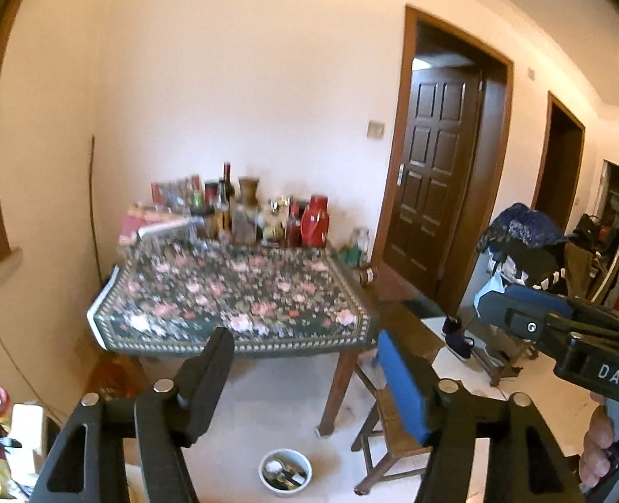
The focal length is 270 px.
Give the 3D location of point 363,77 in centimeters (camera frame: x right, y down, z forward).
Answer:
(25.5, -82.3, 107.5)

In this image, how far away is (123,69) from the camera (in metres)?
0.826

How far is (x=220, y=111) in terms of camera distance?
104.2 centimetres

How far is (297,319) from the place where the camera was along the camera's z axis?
2.081 ft

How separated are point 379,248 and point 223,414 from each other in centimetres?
118.1

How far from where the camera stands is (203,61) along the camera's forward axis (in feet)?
3.014

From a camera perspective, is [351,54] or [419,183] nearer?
[351,54]

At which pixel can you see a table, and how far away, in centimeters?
(235, 296), 69.2 centimeters

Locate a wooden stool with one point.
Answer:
[394, 420]

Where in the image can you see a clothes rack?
[527,252]

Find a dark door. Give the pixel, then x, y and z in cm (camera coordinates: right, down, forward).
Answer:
(434, 177), at (99.9, -59.7, 195.8)

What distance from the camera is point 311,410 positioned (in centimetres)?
111.9

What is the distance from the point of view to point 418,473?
0.686m

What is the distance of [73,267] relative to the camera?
894 mm

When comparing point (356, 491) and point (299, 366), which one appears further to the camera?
point (299, 366)

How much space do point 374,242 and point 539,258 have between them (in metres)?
1.088

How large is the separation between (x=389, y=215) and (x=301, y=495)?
1392 millimetres

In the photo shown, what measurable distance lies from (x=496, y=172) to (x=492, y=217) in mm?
319

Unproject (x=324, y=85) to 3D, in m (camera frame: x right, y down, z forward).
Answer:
(0.071, -0.757, 1.072)

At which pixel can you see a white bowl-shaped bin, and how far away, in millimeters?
(285, 471), 706 millimeters

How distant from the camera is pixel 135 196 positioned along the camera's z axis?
1.109 metres

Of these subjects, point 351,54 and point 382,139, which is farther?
point 382,139
